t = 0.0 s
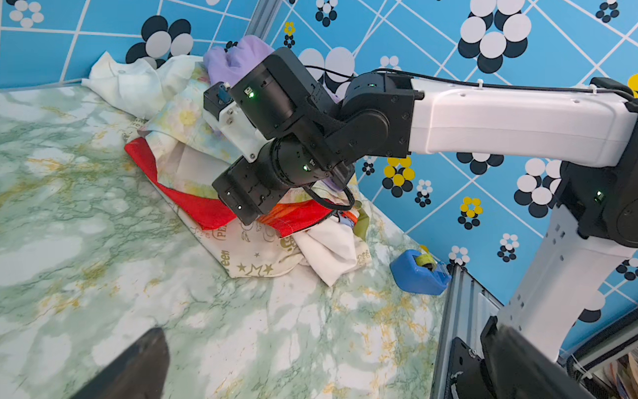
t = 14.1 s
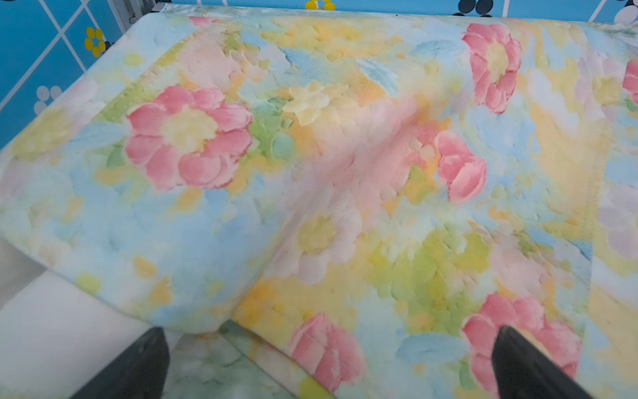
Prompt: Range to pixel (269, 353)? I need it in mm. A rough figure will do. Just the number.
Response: 176

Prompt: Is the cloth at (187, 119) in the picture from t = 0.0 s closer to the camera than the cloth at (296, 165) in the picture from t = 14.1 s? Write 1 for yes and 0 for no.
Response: 0

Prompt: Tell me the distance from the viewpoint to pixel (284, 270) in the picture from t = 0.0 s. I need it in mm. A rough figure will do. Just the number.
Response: 509

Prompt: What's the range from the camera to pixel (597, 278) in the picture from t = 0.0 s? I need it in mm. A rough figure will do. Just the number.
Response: 346

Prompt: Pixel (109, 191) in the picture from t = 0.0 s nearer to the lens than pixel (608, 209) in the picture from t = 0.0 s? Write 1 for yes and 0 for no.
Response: 0

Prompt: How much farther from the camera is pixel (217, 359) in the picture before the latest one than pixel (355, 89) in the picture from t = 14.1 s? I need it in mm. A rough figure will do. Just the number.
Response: 234

